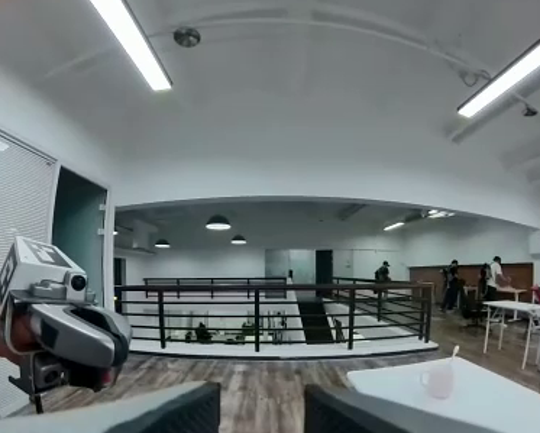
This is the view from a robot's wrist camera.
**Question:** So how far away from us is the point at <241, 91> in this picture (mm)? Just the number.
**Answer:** 3151

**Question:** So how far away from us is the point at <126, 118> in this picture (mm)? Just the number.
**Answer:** 3089

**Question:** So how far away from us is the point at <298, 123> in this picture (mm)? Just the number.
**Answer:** 3096

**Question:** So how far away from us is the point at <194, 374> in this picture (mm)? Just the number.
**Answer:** 1883

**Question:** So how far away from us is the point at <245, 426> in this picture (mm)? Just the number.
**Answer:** 1108

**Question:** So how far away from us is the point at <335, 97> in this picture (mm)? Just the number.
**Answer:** 3173

